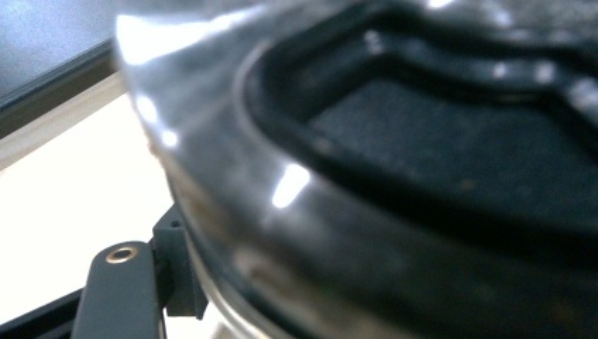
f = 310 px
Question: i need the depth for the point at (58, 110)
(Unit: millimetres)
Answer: Roughly 126 mm.

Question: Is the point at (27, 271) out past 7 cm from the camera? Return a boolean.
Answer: true

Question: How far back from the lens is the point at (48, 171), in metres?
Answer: Roughly 0.106 m.

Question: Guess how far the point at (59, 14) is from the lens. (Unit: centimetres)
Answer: About 17.2 cm.

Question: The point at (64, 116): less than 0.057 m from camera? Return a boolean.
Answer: false

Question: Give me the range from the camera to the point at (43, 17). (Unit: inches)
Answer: I'd estimate 6.7 in.

